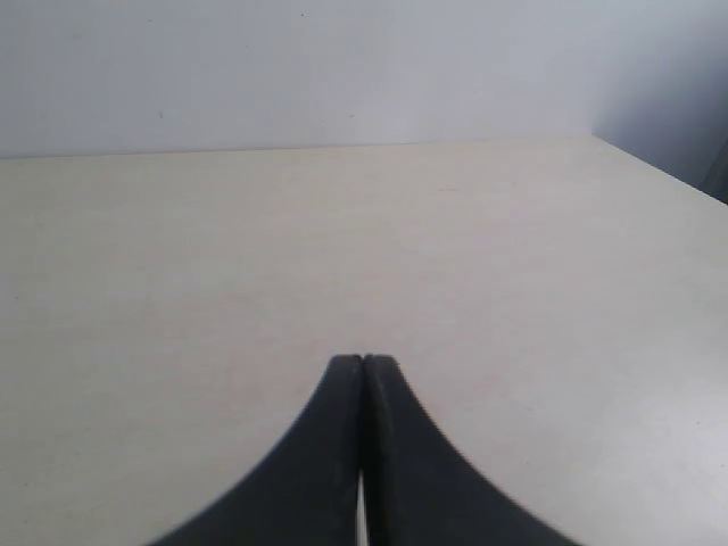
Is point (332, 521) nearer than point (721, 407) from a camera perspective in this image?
Yes

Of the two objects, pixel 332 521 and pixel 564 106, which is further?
pixel 564 106

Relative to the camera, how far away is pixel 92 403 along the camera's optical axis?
34.2 cm

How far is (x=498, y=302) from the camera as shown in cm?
52.6

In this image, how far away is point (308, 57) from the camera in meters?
0.67

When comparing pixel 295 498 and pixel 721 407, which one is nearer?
pixel 295 498

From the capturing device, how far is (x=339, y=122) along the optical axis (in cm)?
75.0

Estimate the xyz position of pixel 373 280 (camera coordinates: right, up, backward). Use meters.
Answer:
(0.011, -0.030, -0.514)

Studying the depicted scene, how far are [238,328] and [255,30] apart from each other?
1.187 feet

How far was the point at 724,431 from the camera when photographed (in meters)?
0.44

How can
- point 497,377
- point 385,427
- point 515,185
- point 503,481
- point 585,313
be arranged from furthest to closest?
point 515,185
point 585,313
point 497,377
point 503,481
point 385,427

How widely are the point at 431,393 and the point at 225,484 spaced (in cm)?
15.8

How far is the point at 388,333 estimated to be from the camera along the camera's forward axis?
0.45 meters

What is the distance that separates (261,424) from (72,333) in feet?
0.49

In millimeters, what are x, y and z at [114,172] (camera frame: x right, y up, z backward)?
(-259, 79, -589)

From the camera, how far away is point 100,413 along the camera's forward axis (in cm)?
33.7

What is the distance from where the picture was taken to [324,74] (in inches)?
27.48

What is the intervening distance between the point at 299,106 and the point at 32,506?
530 millimetres

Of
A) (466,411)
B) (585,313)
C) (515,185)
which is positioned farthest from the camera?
(515,185)

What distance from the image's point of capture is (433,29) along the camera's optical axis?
0.74m

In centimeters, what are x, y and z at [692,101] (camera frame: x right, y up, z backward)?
(68.0, 30.1, -116.5)

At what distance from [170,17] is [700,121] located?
1.14 meters

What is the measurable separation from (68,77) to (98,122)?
0.05m
